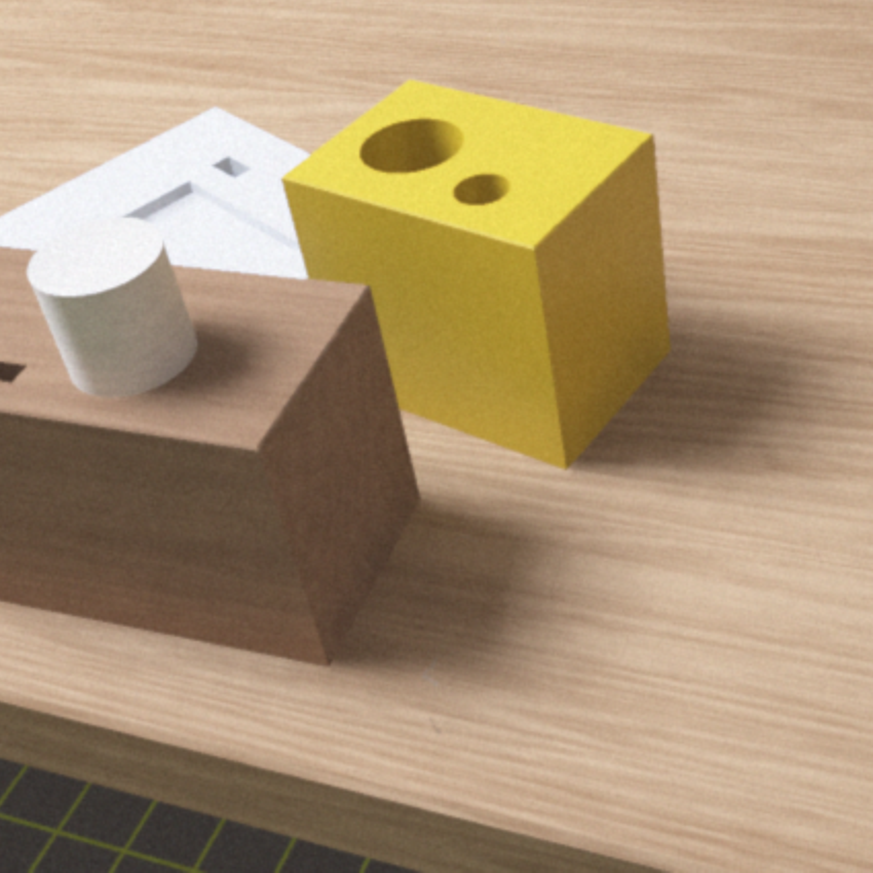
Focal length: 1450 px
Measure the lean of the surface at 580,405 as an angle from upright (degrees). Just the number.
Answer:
0
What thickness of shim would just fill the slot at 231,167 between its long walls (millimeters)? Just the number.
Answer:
7
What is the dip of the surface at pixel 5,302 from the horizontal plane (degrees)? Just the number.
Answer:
0
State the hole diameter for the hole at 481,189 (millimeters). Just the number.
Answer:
14
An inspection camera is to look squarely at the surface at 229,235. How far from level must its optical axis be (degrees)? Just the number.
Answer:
90
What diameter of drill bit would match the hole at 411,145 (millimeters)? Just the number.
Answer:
27
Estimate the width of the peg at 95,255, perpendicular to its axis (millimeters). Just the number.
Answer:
28
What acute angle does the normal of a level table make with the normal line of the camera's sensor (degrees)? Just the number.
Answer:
49
